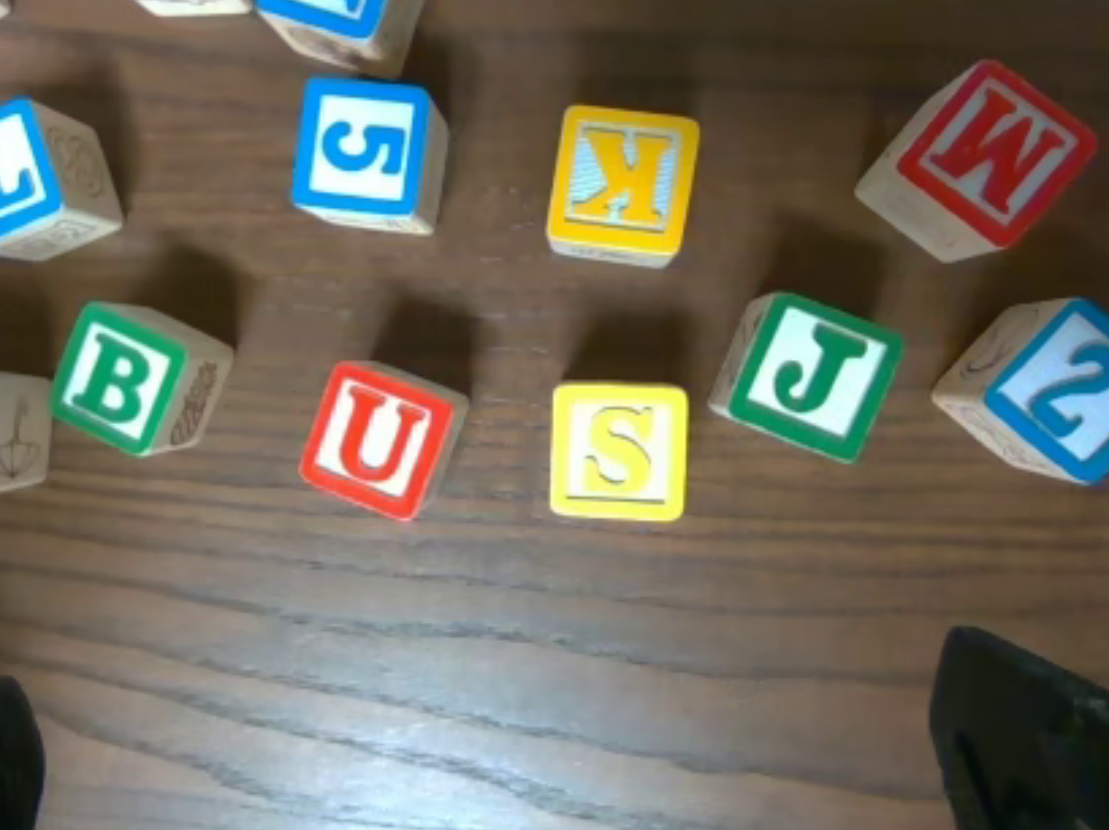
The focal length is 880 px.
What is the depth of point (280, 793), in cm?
24.7
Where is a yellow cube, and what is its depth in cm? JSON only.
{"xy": [619, 424], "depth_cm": 19.8}
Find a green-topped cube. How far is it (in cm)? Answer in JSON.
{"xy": [806, 375], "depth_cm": 19.1}
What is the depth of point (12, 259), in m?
0.250
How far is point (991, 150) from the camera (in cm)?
18.3
